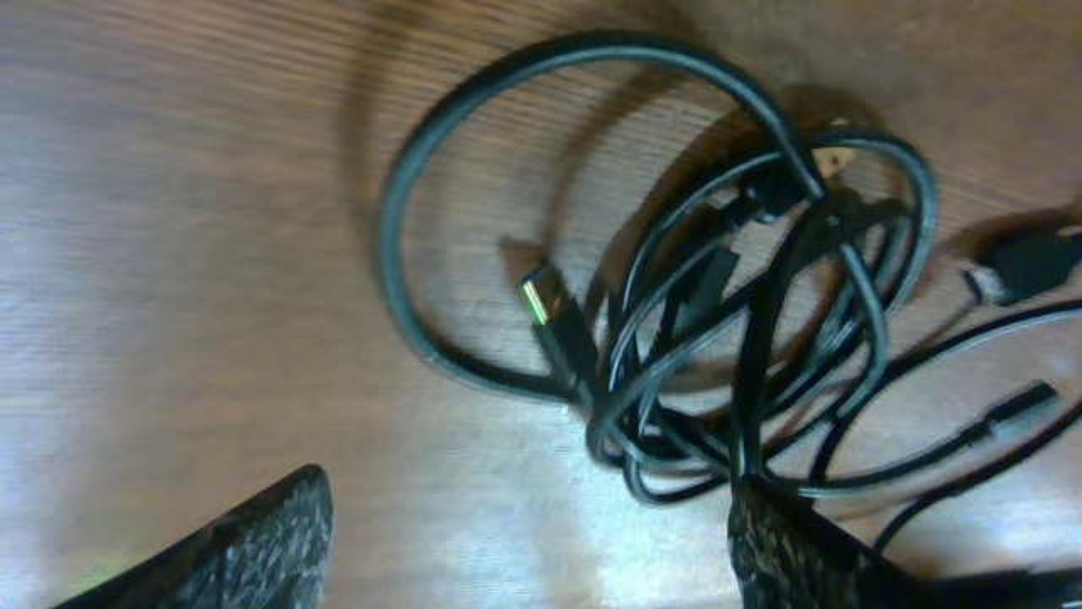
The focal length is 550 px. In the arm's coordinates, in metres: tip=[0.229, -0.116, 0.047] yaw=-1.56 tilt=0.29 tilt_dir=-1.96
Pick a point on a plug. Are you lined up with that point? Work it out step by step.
Plug: pixel (1027, 261)
Spot straight below the gripper: (474, 303)
Error right in the picture ≈ 0.192 m
Error up in the picture ≈ -0.008 m, after correcting for the viewing angle (in raw pixels, the point is above the landing spot)
Picture right, in the arm's axes = (cos(yaw), sin(yaw)) = (cos(-1.56), sin(-1.56)) = (0.011, -1.000)
Picture up, in the arm's axes = (-sin(yaw), cos(yaw)) = (1.000, 0.011)
Move = error right * picture right + error up * picture up = 0.192 * (0.011, -1.000) + (-0.008) * (1.000, 0.011) = (-0.006, -0.192) m
New position = tip + move = (0.229, -0.116) + (-0.006, -0.192) = (0.223, -0.308) m
Length of the move = sqrt((-0.006)^2 + (-0.192)^2) = 0.192 m
Lined up (within 0.02 m)? 0.192 >= 0.02, so no
